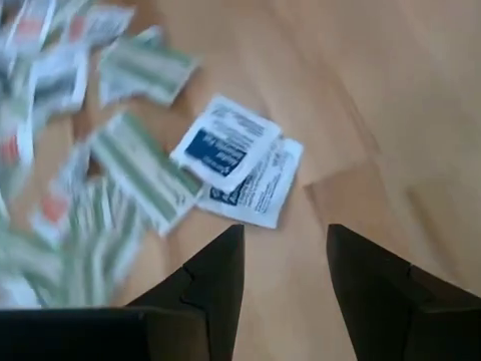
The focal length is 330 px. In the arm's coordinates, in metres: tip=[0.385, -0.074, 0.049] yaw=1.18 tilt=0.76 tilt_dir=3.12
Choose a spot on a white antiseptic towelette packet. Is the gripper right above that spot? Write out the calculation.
White antiseptic towelette packet: at (252, 205)
Going straight down, the gripper lands at: (318, 254)
Error right in the image ~ -0.033 m
Error up in the image ~ 0.025 m
Image right, in the arm's axes = (cos(yaw), sin(yaw)) = (cos(1.18), sin(1.18)) = (0.381, 0.925)
Image up, in the arm's axes = (-sin(yaw), cos(yaw)) = (-0.925, 0.381)
Move = error right * image right + error up * image up = -0.033 * (0.381, 0.925) + 0.025 * (-0.925, 0.381) = (-0.036, -0.021) m
Target = tip + move = (0.385, -0.074) + (-0.036, -0.021) = (0.349, -0.095) m
Length of the move = sqrt((-0.036)**2 + (-0.021)**2) = 0.042 m
Lined up (within 0.02 m)? 0.042 >= 0.02, so no
